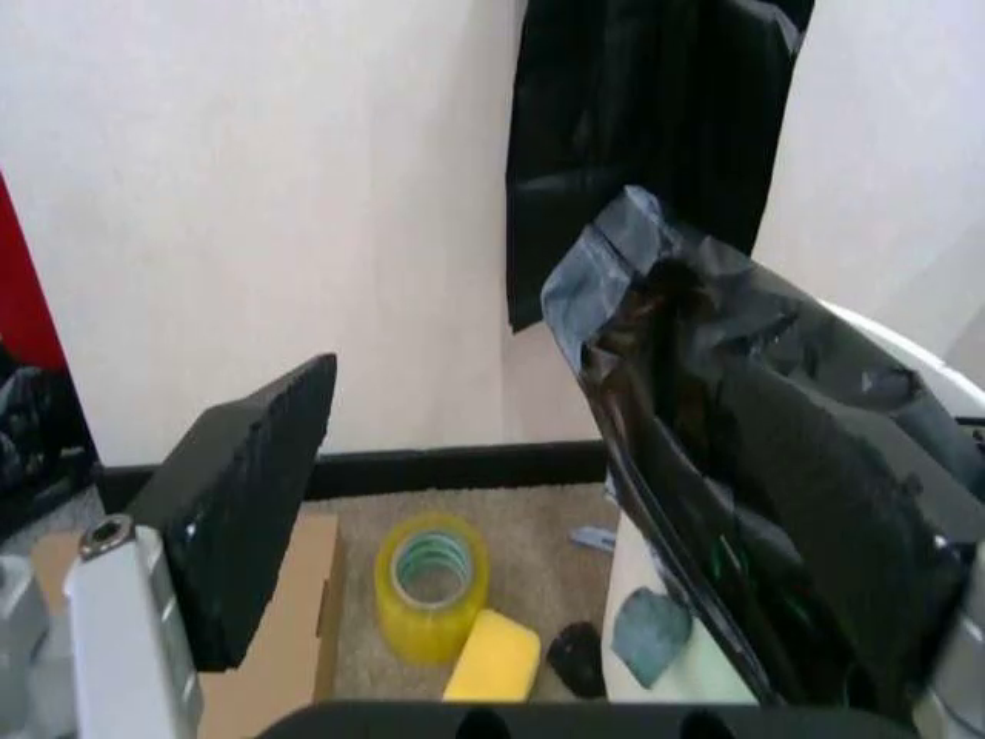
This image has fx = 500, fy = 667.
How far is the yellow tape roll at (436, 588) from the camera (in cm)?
51.4
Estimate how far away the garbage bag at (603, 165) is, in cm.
42.8
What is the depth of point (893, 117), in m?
0.546
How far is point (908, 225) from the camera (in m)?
0.599
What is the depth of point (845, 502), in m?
0.087
